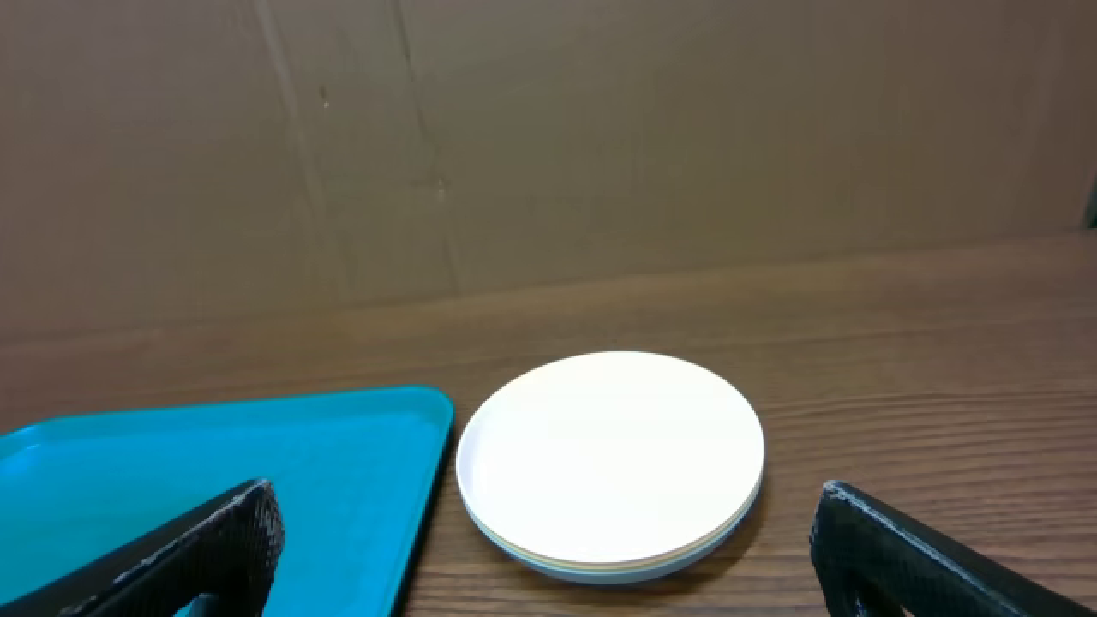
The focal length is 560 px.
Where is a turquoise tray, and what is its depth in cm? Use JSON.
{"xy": [108, 472], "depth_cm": 42.7}
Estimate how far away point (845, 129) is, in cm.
53.9
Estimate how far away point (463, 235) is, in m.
0.620
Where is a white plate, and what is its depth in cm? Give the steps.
Position in the image: (611, 451)
Endpoints: (458, 460), (763, 460)
Size in pixels = 763 - 458 = 305 px
Real size ≈ 17.8 cm
Depth = focal length · real size / size in pixels = 560 · 17.8 / 305 = 32.7 cm
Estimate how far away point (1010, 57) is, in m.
0.501
